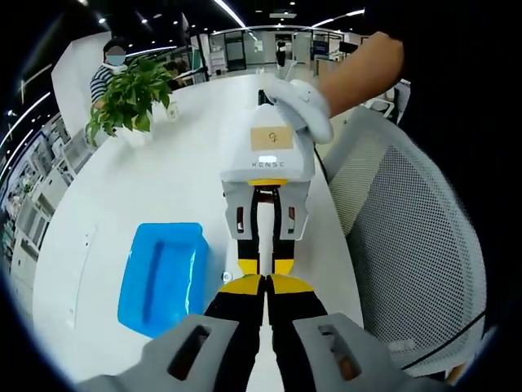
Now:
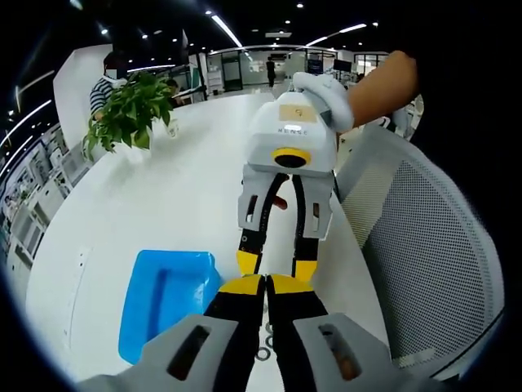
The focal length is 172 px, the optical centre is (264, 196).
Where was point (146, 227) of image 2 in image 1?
[146, 204]
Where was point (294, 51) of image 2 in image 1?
[299, 31]
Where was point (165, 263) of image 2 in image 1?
[162, 235]
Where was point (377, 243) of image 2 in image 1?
[360, 224]
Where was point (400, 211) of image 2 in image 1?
[386, 197]
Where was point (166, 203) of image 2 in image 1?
[165, 182]
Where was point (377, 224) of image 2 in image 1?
[362, 207]
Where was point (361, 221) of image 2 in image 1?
[347, 203]
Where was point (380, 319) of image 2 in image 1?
[356, 300]
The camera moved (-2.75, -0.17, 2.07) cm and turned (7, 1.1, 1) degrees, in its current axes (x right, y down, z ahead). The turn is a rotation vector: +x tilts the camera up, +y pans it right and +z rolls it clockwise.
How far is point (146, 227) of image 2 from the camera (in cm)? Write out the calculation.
In image 1: (146, 204)
Lens distortion: too large to triangulate
Depth ≈ 29.5 cm
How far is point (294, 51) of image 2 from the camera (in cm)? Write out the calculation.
In image 1: (299, 31)
Lens distortion: too large to triangulate
Depth ≈ 428.9 cm
